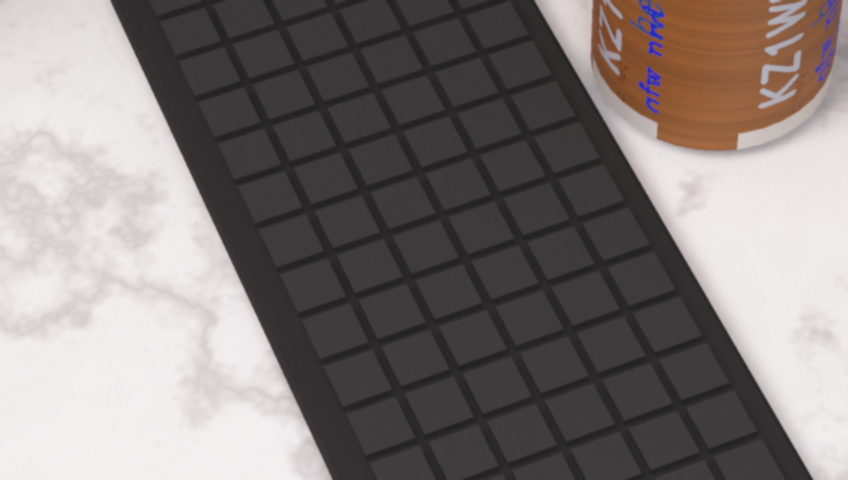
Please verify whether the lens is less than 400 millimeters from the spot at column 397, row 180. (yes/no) no
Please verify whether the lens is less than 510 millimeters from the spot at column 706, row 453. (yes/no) no
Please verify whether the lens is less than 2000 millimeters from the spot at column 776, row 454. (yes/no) yes
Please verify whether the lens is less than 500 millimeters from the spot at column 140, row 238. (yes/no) no
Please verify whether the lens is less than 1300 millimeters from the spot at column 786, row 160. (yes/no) yes
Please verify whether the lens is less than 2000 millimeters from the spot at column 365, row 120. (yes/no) yes
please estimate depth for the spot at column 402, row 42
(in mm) approx. 975 millimeters
